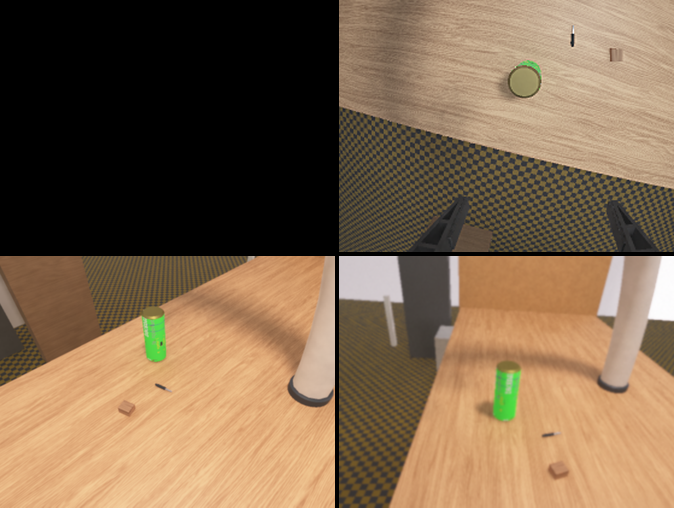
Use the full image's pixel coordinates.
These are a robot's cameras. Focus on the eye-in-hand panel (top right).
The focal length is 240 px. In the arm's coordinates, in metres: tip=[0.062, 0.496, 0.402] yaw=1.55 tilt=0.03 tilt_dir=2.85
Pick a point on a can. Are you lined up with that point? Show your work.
Can: pixel (525, 80)
Going straight down, the gripper lands at: (539, 83)
Offset right in the image ≈ -0.023 m
Offset up in the image ≈ 0.025 m
Image right, in the arm's axes = (cos(yaw), sin(yaw)) = (cos(1.55), sin(1.55)) = (0.021, 1.000)
Image up, in the arm's axes = (-sin(yaw), cos(yaw)) = (-1.000, 0.021)
Move = offset right * image right + offset up * image up = -0.023 * (0.021, 1.000) + 0.025 * (-1.000, 0.021) = (-0.025, -0.022) m
New position = tip + move = (0.062, 0.496) + (-0.025, -0.022) = (0.037, 0.474) m
Length of the move = sqrt((-0.025)^2 + (-0.022)^2) = 0.033 m
Lined up (within 0.02 m)? 0.033 >= 0.02, so no
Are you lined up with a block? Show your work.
Block: pixel (617, 54)
Going straight down, the gripper lands at: (539, 83)
Offset right in the image ≈ 0.158 m
Offset up in the image ≈ 0.070 m
Image right, in the arm's axes = (cos(yaw), sin(yaw)) = (cos(1.55), sin(1.55)) = (0.021, 1.000)
Image up, in the arm's axes = (-sin(yaw), cos(yaw)) = (-1.000, 0.021)
Move = offset right * image right + offset up * image up = 0.158 * (0.021, 1.000) + 0.070 * (-1.000, 0.021) = (-0.067, 0.159) m
New position = tip + move = (0.062, 0.496) + (-0.067, 0.159) = (-0.005, 0.655) m
Length of the move = sqrt((-0.067)^2 + 0.159^2) = 0.173 m
Lined up (within 0.02 m)? 0.173 >= 0.02, so no
